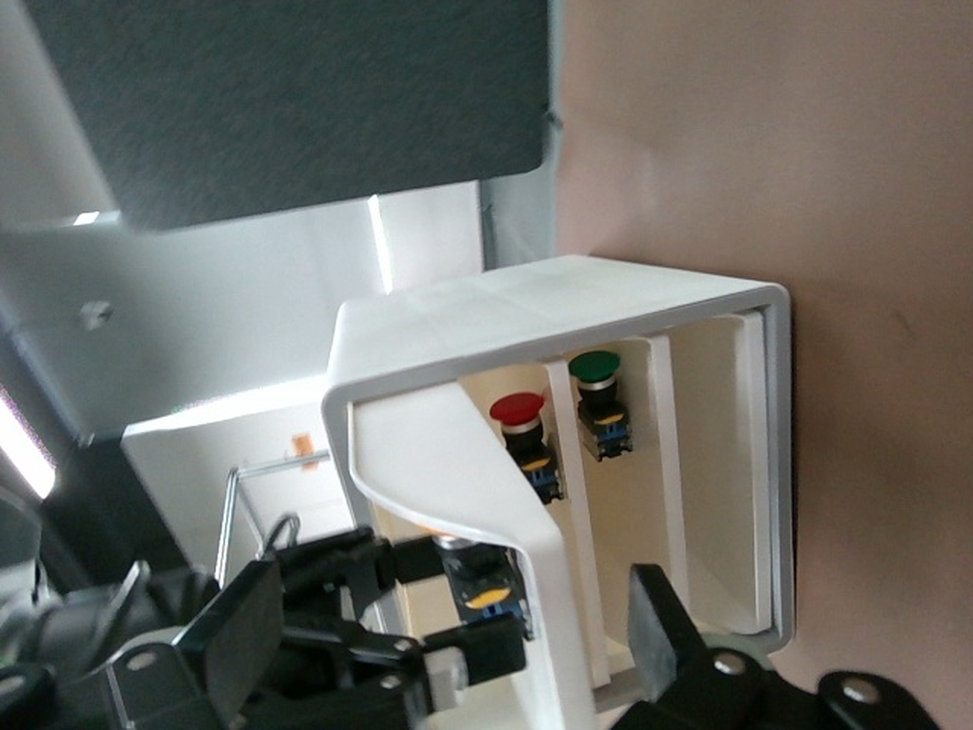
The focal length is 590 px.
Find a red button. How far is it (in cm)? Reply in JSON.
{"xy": [514, 409], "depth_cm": 40.2}
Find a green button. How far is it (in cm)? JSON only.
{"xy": [596, 365], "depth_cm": 43.2}
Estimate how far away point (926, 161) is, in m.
0.266
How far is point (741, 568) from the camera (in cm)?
44.9
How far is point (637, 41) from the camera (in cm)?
48.9
